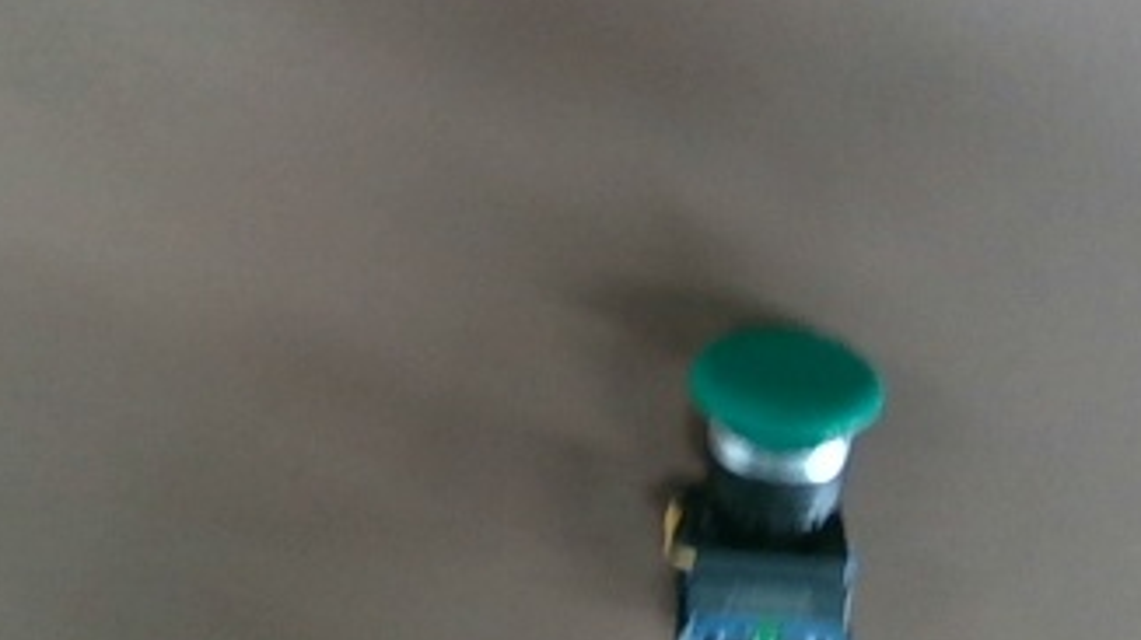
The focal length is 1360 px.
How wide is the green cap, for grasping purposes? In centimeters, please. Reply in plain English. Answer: Close to 3.8 cm.
